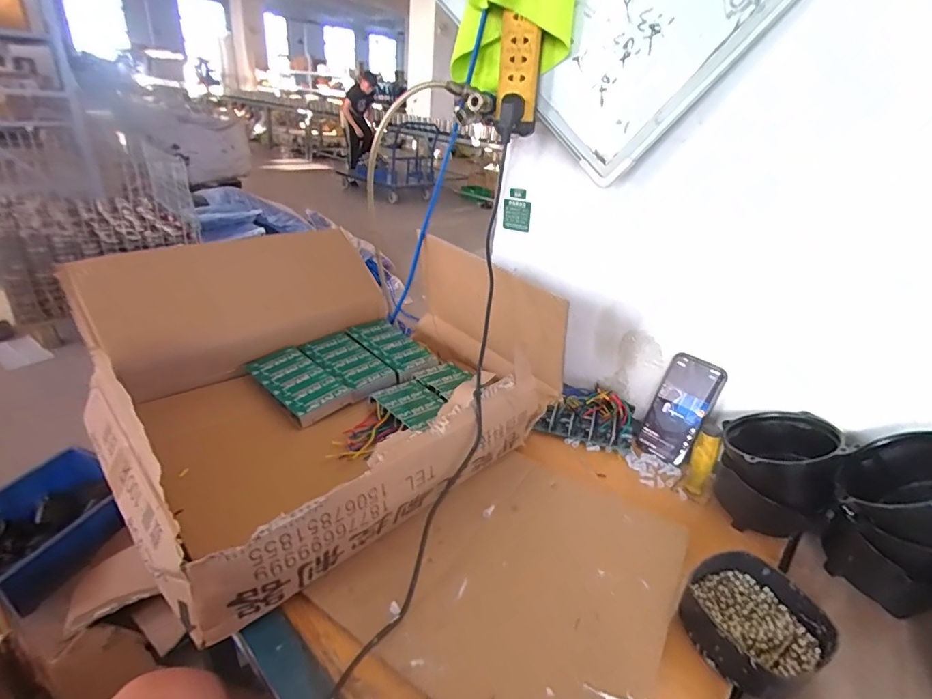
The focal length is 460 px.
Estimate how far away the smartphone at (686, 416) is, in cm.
70.8
